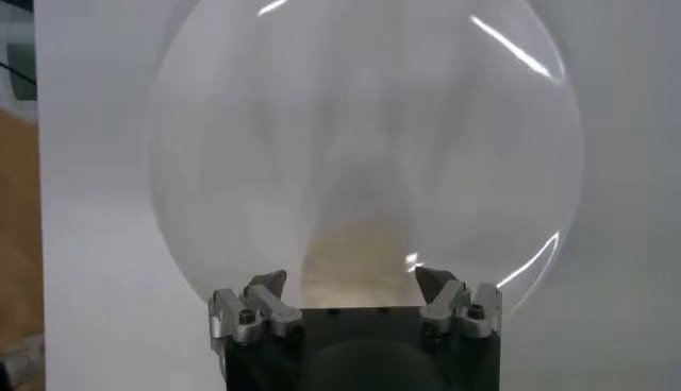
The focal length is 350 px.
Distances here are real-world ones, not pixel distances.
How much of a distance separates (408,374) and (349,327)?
0.039 m

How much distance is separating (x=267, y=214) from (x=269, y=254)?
1.24 inches

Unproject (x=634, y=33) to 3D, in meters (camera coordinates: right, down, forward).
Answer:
(0.232, -0.134, 0.276)

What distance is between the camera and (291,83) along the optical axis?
0.269 m

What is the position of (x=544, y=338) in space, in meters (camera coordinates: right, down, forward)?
(0.164, 0.111, 0.284)

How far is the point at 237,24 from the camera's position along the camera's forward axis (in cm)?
25.4

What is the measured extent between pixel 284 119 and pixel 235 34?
7.0 centimetres

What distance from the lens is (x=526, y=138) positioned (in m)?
0.270

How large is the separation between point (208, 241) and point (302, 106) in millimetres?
126

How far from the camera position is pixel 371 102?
27.3 cm

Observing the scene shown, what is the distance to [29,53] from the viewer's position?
31.06 inches

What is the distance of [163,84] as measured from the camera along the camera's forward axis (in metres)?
0.249

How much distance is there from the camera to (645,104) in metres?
0.278

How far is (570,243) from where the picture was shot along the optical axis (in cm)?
28.2

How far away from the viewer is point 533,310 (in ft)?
0.929

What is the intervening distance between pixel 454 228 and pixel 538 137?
95 mm

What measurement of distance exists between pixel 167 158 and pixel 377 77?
0.169 metres

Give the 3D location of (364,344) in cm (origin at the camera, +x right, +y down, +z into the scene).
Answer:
(0.9, 5.8, 14.1)
